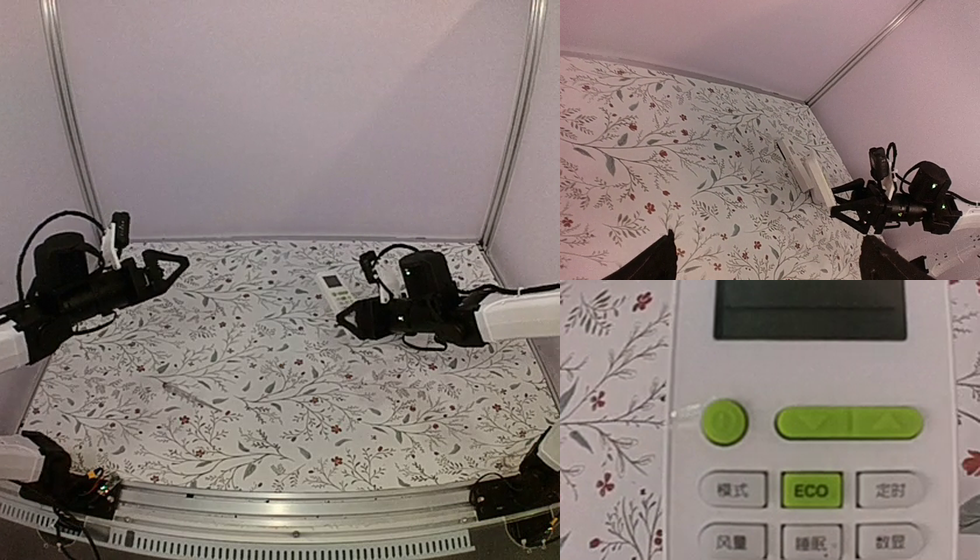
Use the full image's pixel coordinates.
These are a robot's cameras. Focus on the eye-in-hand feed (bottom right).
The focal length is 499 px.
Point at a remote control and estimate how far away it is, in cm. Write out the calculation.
Location: (804, 397)
Endpoints: (667, 449), (956, 449)
Size in pixels = 956 − 667 = 289 px
True size ≈ 5.2 cm
Depth = focal length × true size ÷ size in pixels = 499 × 5.2 ÷ 289 = 9.0 cm
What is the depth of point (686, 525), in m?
0.08
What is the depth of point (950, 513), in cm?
8.4
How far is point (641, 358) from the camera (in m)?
0.32
